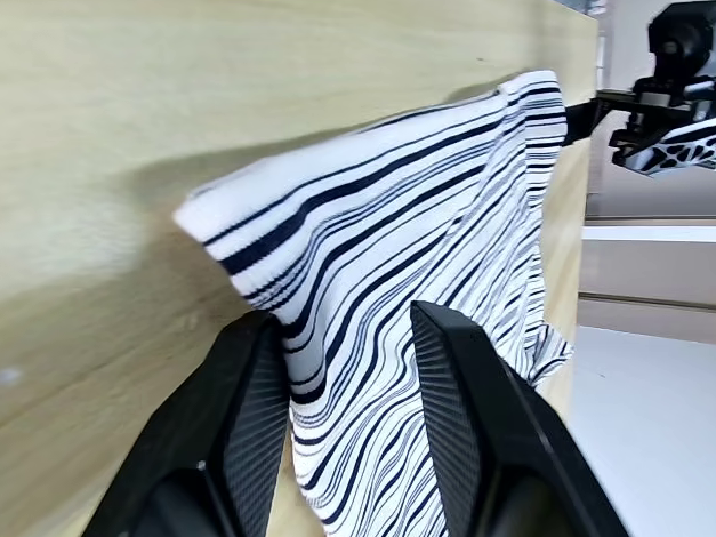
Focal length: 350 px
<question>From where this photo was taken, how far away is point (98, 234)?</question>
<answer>The camera is 6.8 cm from point (98, 234).</answer>
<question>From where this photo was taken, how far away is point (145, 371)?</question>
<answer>The camera is 7.5 cm from point (145, 371).</answer>
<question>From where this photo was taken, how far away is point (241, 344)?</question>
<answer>The camera is 7.4 cm from point (241, 344).</answer>
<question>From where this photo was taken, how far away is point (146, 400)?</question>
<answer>The camera is 7.6 cm from point (146, 400).</answer>
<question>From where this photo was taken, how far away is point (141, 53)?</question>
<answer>The camera is 7.2 cm from point (141, 53).</answer>
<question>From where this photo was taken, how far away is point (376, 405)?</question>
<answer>The camera is 13.9 cm from point (376, 405).</answer>
